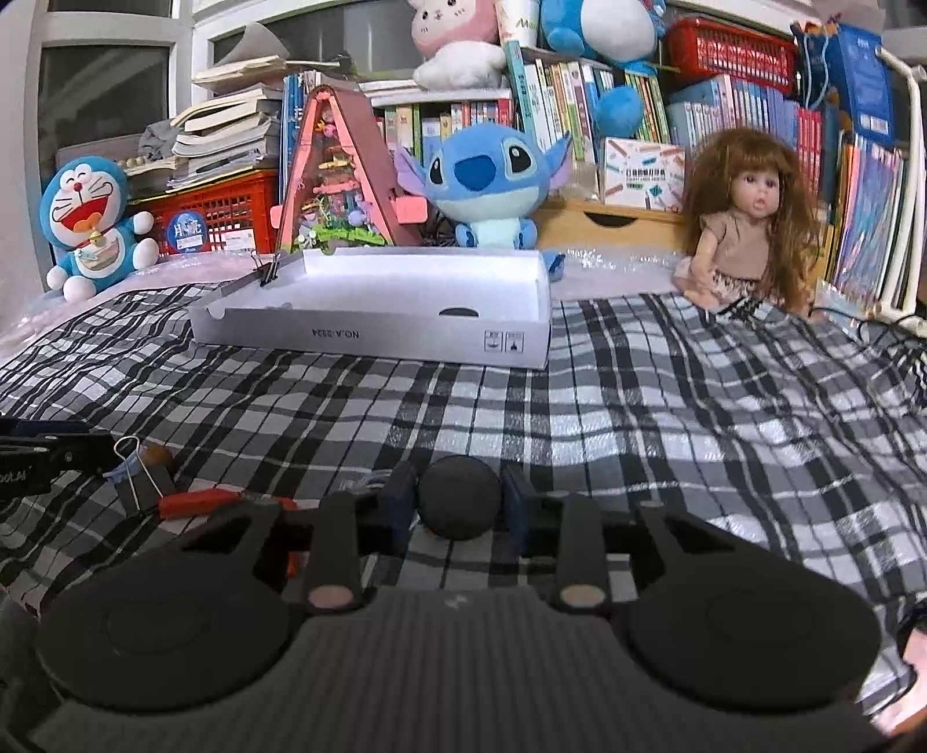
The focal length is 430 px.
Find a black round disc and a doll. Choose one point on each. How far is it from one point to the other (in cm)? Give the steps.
Black round disc: at (458, 490), depth ≈ 14.6 cm
Doll: at (748, 212), depth ≈ 40.7 cm
Gap in the image plane ≈ 41.6 cm
Depth gap = 40.7 - 14.6 = 26.1 cm
Total distance = √(gap in the image plane² + depth gap²) = √(41.6² + 26.1²) = 49.1 cm
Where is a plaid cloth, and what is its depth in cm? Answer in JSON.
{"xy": [761, 421], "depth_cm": 22.9}
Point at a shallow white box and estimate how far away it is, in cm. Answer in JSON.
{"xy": [429, 320], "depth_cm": 29.3}
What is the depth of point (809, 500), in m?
0.166
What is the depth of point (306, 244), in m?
0.530
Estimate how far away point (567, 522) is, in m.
0.080
